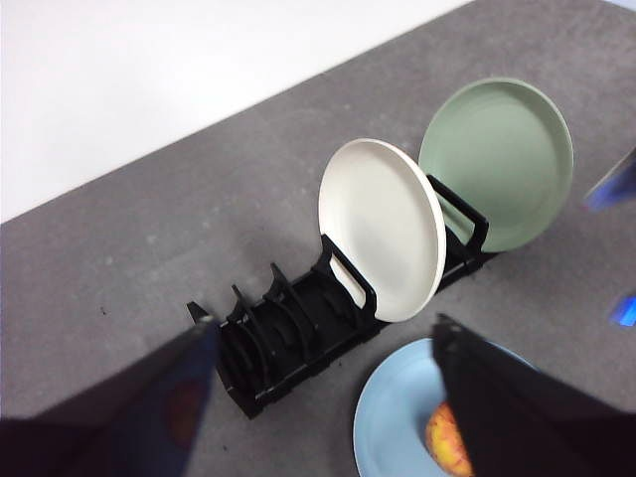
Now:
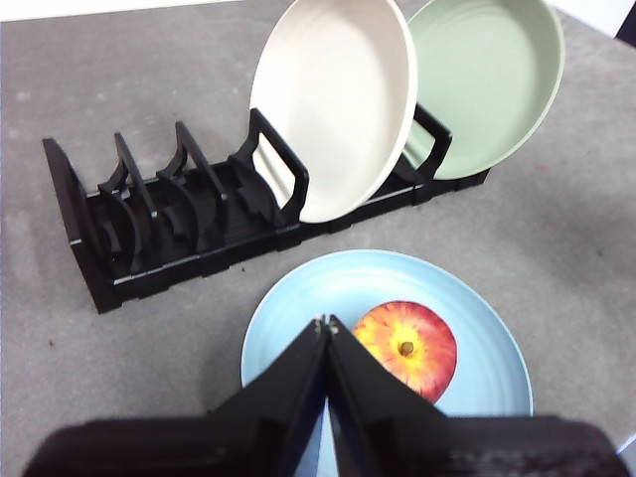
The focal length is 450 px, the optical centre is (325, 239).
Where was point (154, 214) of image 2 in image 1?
[273, 353]
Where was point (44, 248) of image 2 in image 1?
hidden
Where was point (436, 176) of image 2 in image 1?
[483, 249]
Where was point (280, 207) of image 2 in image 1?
[358, 310]
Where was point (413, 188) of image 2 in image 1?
[465, 263]
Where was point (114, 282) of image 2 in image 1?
[255, 397]
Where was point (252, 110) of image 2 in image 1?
[323, 235]
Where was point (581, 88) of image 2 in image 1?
[621, 99]
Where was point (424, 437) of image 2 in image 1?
on the gripper
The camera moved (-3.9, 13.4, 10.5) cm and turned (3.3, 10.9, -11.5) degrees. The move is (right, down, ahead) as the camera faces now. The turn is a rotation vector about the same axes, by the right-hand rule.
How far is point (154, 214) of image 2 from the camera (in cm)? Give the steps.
In image 1: (273, 353)
Lens distortion: small
Corrected for the turn = (273, 353) rotated by (-3.3, -10.9, 11.5) degrees = (156, 365)
Shift in y = 365 - 214 = 151 px
Pixels from centre = 365 - 239 = 126 px
Depth = (focal length × move down - pixels from centre × move ahead) / shift = (450 × 13.4 - 126 × 10.5) / 151 = (6030 - 1323) / 151 = 4707 / 151 = 31.2 cm
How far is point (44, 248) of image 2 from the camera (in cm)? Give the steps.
In image 1: hidden, so can't triangulate
Depth by eye ≈ 37.3 cm
